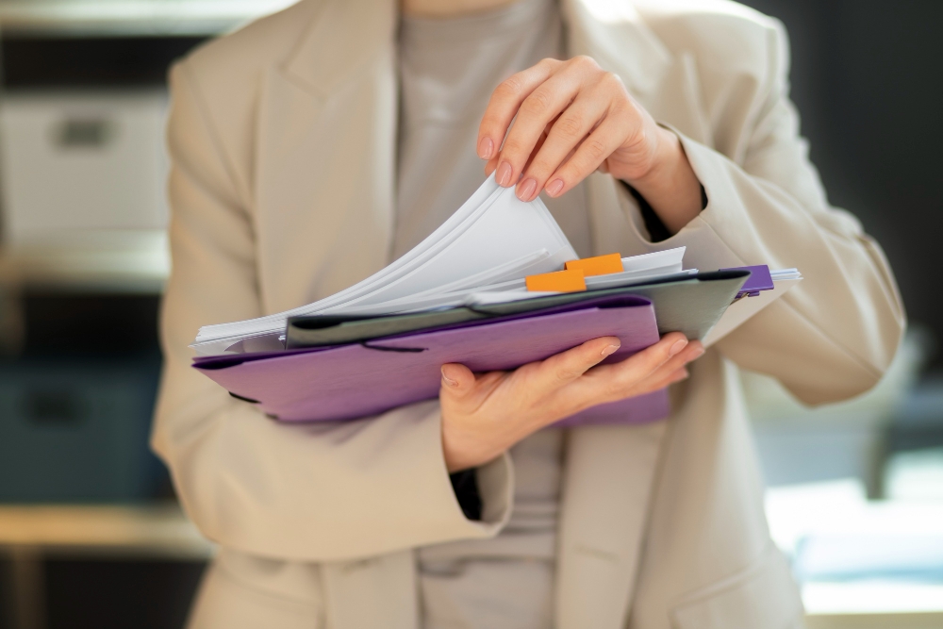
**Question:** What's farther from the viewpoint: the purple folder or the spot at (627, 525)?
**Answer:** That's the spot at (627, 525).

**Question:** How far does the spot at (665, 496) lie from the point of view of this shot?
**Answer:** It's 99.1 centimeters away.

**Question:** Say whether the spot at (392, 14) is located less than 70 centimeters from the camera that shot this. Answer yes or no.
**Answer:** No

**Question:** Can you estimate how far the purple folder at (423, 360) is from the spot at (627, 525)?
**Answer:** They're about 28.9 centimeters apart.

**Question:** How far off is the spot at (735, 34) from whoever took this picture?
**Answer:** 100.5 centimeters or so.

